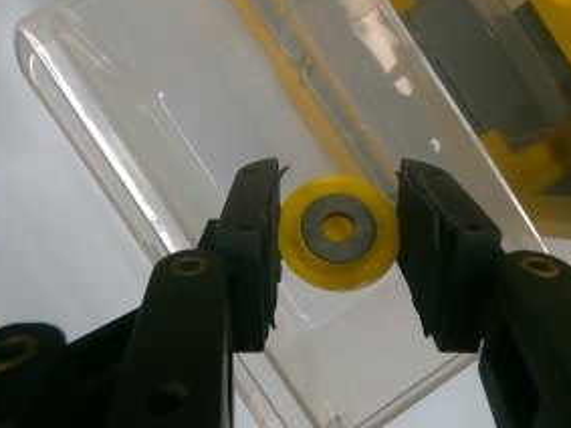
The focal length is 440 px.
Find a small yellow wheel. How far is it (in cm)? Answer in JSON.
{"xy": [337, 233], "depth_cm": 9.6}
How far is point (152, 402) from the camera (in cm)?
4.8
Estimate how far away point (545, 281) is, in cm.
6.6
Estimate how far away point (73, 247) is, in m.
0.367
